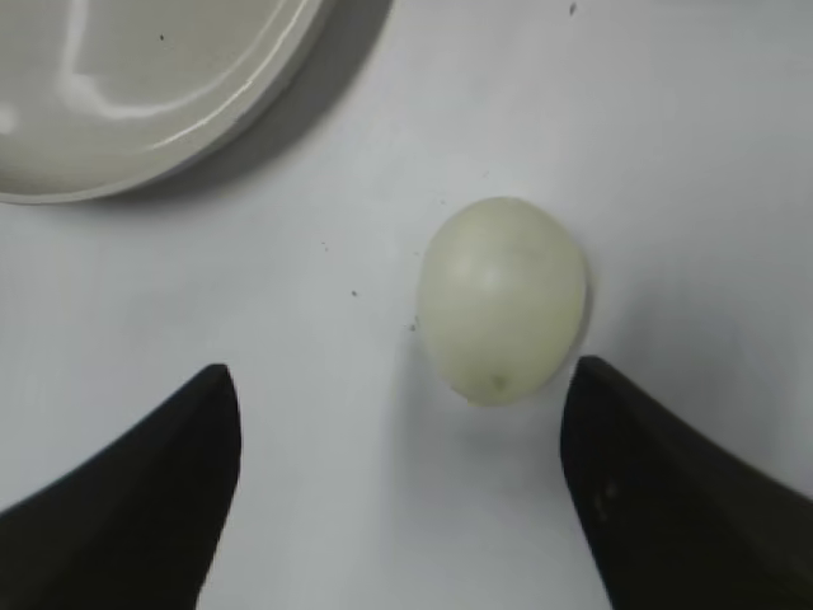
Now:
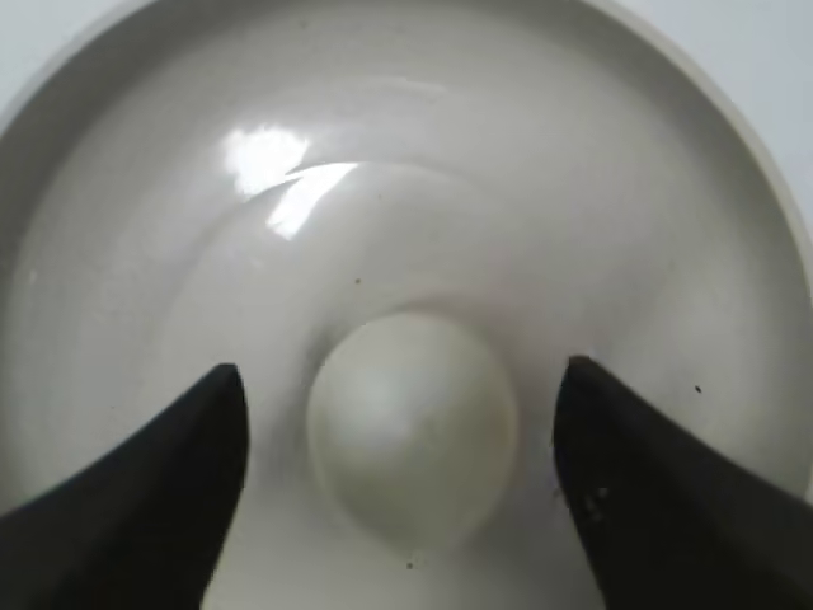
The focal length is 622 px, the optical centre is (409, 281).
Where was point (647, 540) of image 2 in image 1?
on the gripper
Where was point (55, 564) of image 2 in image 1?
on the gripper
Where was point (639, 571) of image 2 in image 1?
on the gripper
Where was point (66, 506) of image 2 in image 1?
on the gripper
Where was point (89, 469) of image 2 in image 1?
on the gripper
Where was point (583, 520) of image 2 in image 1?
on the gripper
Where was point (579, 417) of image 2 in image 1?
on the gripper
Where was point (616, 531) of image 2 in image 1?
on the gripper
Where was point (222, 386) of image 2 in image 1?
on the gripper
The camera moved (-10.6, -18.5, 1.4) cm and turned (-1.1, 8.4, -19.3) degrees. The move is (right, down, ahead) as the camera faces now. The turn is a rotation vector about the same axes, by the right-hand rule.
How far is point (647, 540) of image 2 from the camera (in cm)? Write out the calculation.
In image 1: it moves with the camera, so can't triangulate
Depth by eye: about 8.5 cm
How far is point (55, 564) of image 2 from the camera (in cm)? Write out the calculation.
In image 1: it moves with the camera, so can't triangulate
Depth by eye: about 6.1 cm
